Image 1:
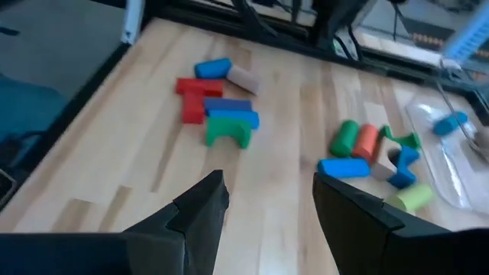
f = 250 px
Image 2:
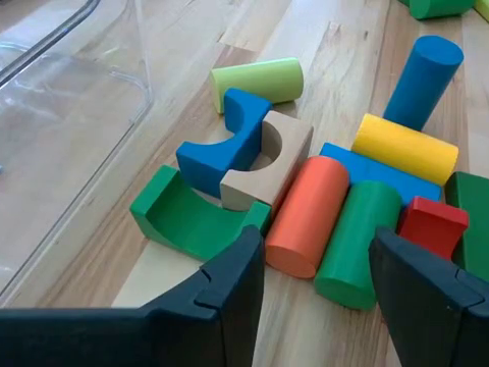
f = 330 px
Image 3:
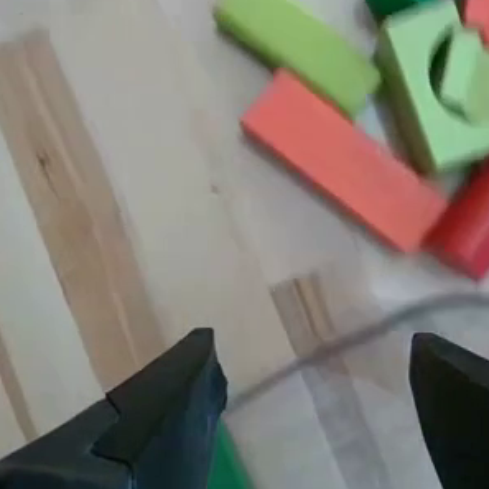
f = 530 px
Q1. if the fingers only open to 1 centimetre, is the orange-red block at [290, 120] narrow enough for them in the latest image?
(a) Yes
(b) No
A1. b

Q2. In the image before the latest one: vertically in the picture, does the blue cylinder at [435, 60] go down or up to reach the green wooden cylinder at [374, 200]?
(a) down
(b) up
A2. a

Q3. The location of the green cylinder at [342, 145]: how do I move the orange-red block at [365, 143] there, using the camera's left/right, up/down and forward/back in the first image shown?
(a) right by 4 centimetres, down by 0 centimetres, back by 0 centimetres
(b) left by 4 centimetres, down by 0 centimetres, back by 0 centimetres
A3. b

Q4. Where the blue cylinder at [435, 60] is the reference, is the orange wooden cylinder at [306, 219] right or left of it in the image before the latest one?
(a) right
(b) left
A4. b

